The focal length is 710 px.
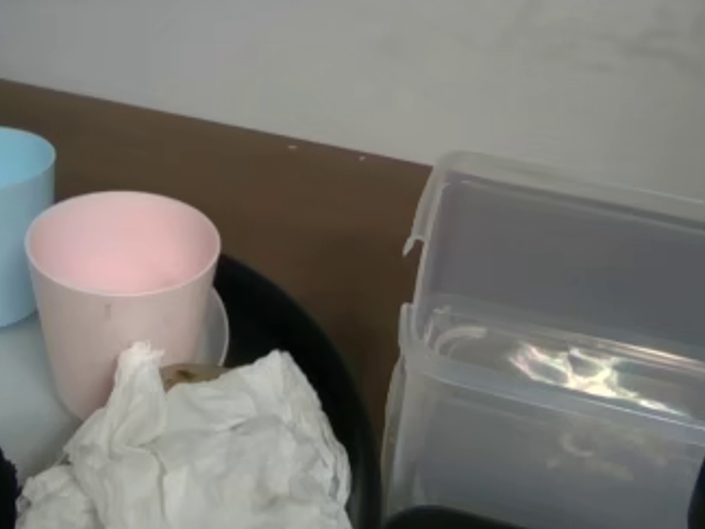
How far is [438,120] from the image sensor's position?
606mm

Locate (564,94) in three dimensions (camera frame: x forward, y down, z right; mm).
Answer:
(575, -140, 175)

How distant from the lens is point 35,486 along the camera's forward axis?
23.3cm

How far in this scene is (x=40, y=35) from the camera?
0.628 meters

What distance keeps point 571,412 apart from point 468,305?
20.1cm

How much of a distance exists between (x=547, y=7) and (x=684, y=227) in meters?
0.249

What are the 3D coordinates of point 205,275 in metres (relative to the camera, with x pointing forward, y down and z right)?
(0.270, 0.004, -0.056)

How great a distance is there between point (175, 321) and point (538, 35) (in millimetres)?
413

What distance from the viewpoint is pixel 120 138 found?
58.7 centimetres

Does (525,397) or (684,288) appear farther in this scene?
(684,288)

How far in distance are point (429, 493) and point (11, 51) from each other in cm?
58.3

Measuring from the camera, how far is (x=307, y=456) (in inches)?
11.03

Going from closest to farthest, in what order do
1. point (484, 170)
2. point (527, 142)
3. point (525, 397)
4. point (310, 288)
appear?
point (525, 397) → point (484, 170) → point (310, 288) → point (527, 142)

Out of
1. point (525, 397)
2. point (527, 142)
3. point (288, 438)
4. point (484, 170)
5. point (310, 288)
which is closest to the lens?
point (525, 397)

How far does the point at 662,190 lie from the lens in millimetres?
603

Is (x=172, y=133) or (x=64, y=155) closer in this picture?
(x=64, y=155)

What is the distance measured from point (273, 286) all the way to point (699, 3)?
39.1 cm

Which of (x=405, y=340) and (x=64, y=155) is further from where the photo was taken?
(x=64, y=155)

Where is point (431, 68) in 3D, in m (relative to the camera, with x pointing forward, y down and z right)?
(0.582, -0.164, 0.066)

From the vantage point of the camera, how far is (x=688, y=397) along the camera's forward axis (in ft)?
1.287

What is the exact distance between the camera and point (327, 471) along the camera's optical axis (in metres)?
0.283

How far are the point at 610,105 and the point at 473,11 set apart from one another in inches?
5.38

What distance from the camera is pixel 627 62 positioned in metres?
0.553
